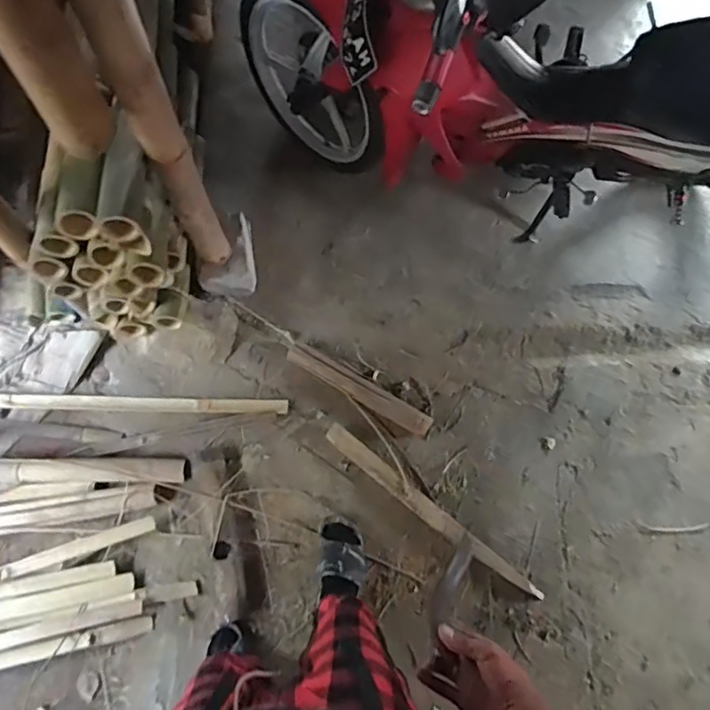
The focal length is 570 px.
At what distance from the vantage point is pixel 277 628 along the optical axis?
1.429 m

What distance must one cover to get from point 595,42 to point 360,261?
1130mm

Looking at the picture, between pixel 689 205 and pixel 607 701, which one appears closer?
pixel 607 701

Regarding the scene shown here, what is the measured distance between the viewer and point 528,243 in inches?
67.16

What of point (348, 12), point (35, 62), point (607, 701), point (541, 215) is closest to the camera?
point (35, 62)

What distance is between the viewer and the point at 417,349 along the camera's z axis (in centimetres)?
166.7

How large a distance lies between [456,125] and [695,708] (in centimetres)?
153.1

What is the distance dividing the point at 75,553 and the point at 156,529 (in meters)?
0.216

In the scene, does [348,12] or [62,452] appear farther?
[62,452]

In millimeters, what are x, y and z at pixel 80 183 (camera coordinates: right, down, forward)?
(-501, -313, 1045)

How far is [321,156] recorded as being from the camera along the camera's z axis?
162.3 cm

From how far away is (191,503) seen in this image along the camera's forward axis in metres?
1.477

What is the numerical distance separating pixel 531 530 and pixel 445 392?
0.425 meters

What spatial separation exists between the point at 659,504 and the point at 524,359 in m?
0.527

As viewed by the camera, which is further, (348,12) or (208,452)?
(208,452)

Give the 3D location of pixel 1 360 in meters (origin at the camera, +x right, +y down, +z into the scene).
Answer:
(-0.986, 0.016, 1.597)

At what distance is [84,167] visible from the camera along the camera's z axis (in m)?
1.046

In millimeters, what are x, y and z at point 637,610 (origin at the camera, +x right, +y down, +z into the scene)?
(730, 661, 1480)

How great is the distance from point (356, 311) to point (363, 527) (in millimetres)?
591

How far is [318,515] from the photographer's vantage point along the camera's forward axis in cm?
151.4

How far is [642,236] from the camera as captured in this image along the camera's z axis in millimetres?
1796

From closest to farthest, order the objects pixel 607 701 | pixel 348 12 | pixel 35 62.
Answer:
pixel 35 62 < pixel 348 12 < pixel 607 701

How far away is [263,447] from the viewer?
1.541 m
